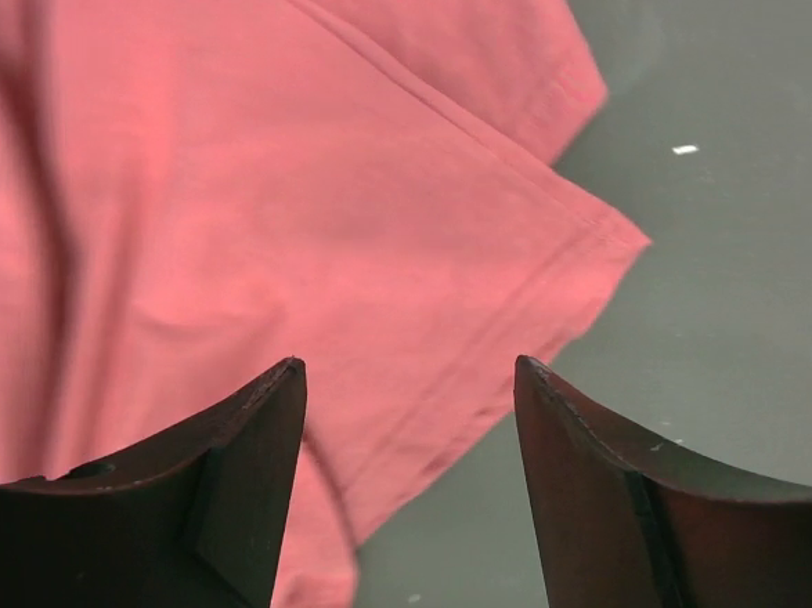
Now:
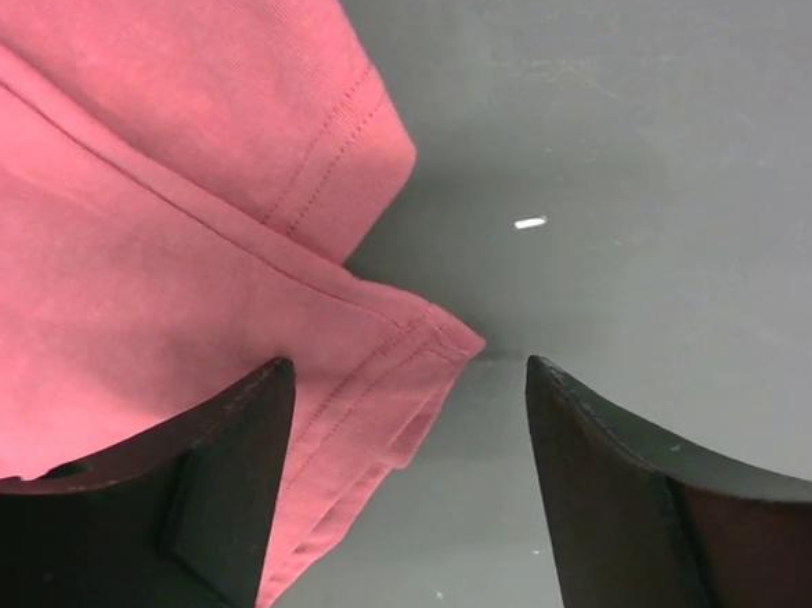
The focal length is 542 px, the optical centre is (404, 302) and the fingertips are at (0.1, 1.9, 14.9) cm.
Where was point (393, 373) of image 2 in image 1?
[577, 261]
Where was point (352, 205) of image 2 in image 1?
[560, 121]
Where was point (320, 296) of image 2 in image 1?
[534, 190]
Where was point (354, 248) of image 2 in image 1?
[560, 155]
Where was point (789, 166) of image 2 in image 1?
out of view
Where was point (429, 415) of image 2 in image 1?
[600, 298]
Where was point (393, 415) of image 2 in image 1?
[577, 292]
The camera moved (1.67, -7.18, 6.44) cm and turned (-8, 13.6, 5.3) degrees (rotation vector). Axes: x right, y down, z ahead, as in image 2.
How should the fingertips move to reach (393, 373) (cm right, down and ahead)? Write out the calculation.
Match in image 1: (577, 261)
Lens distortion: small
Without the rotation = (577, 261) rotated by (8, -13.6, -5.3) degrees = (437, 177)
Shift in y = 177 - 373 = -196 px
Pixels from centre = 177 - 302 = -125 px
Depth = (focal length · move down - pixels from centre · move ahead) / shift = (542 · (-7.18) - (-125) · 6.44) / (-196) = (-3891.56 - (-805)) / (-196) = -3086.56 / (-196) = 15.7 cm
Right of the camera = (x - centre x) · depth / focal length = (393 - 404) · 15.7 / 542 = -0.3 cm
Down from the camera = (y - centre y) · depth / focal length = (373 - 302) · 15.7 / 542 = 2.1 cm
Offset = (right, down, depth) - fingertips = (-0.3, 2.1, 15.7) - (0.1, 1.9, 14.9) = (-0.4, 0.2, 0.8) cm
Between the fingers? yes
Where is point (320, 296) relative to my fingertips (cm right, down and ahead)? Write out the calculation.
Match in image 1: (534, 190)
Lens distortion: small
Without the rotation = (534, 190) rotated by (8, -13.6, -5.3) degrees = (391, 106)
Shift in y = 106 - 296 = -190 px
Pixels from centre = 106 - 302 = -196 px
Depth = (focal length · move down - pixels from centre · move ahead) / shift = (542 · (-7.18) - (-196) · 6.44) / (-190) = (-3891.56 - (-1262.24)) / (-190) = -2629.32 / (-190) = 13.8 cm
Right of the camera = (x - centre x) · depth / focal length = (320 - 404) · 13.8 / 542 = -2.1 cm
Down from the camera = (y - centre y) · depth / focal length = (296 - 302) · 13.8 / 542 = -0.2 cm
Offset = (right, down, depth) - fingertips = (-2.1, -0.2, 13.8) - (0.1, 1.9, 14.9) = (-2.2, -2.1, -1.1) cm
Between the fingers? no
